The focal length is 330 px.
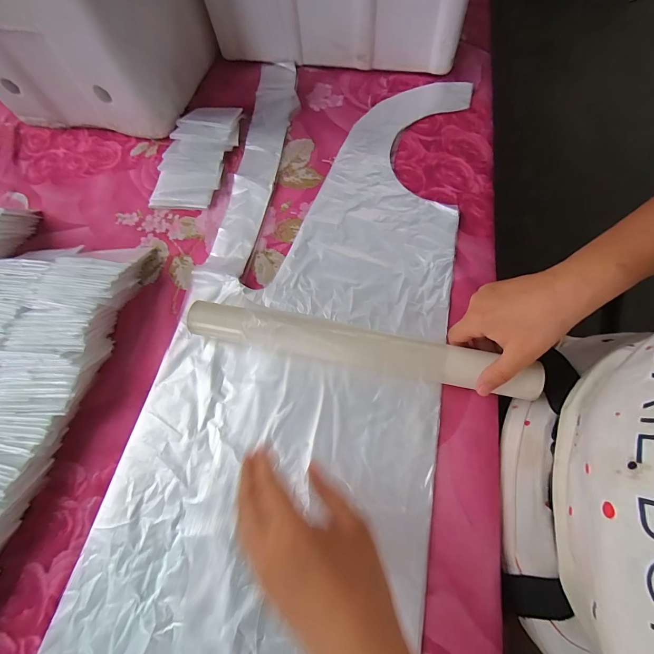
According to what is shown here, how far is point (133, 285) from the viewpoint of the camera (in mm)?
404

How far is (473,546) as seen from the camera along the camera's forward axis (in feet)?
0.944

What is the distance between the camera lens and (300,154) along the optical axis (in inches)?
18.99

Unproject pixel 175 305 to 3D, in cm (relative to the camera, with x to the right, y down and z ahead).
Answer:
(-18.6, -2.6, 40.3)

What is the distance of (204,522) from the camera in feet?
1.011

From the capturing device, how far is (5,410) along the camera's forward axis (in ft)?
1.060

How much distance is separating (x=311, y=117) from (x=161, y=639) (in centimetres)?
64.3

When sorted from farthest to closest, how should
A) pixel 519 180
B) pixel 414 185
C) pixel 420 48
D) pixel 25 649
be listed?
pixel 519 180, pixel 420 48, pixel 414 185, pixel 25 649

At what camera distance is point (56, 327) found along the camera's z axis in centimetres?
35.0

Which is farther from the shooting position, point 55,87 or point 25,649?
point 55,87

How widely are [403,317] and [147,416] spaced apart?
300mm

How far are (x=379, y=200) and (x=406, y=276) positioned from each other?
119mm

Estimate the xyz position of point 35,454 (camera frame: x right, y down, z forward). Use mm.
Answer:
(-281, 123, 314)

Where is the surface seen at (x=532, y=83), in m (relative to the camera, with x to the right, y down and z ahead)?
(1.112, -1.320, 1.767)

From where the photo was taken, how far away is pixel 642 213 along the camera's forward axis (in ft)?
0.923

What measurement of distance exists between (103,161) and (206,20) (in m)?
0.276

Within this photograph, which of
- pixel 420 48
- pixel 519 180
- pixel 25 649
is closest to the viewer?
pixel 25 649

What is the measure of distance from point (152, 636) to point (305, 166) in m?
0.545

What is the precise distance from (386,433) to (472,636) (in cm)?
17.1

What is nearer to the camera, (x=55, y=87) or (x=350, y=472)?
(x=350, y=472)

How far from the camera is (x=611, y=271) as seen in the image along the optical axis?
0.256m

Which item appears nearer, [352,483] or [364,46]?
[352,483]

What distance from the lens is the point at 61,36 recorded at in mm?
394
